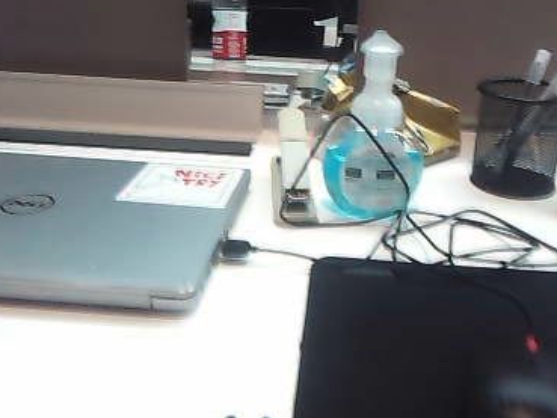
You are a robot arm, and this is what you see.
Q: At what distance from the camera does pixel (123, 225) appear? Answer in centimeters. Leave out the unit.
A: 52.4
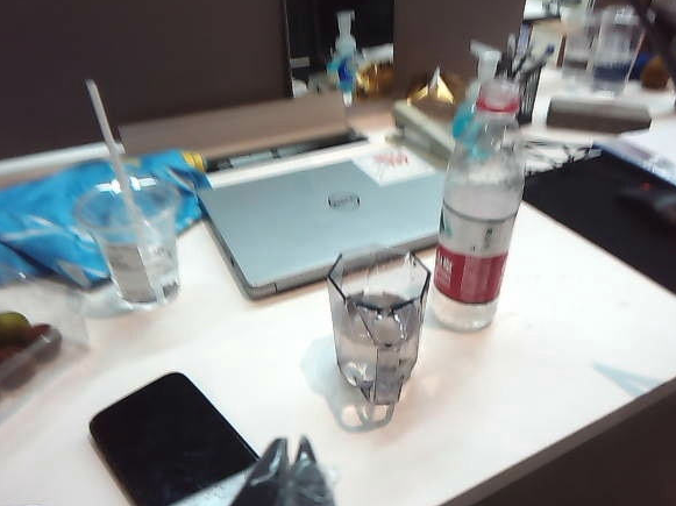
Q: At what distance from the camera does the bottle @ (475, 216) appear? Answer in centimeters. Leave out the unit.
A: 43.1
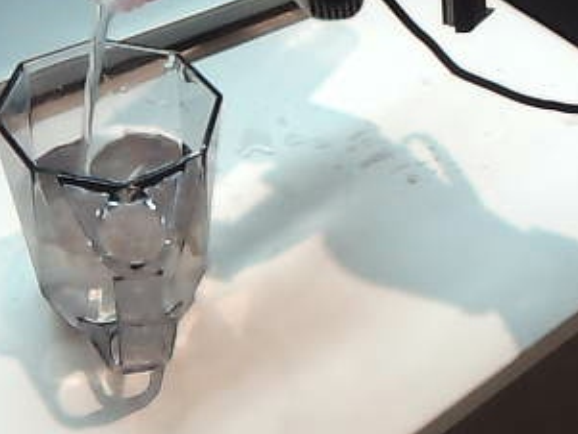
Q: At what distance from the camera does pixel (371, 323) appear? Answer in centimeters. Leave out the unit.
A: 38.1
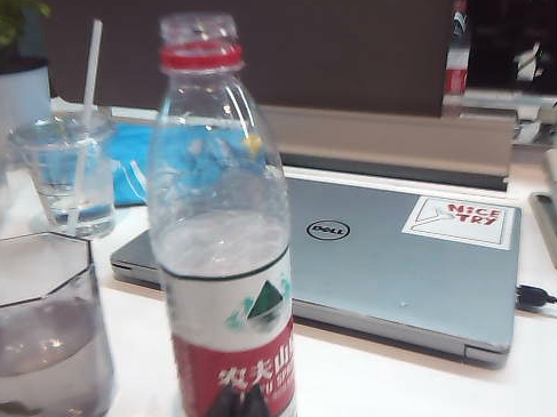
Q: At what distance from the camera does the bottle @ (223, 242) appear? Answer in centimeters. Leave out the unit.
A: 21.2
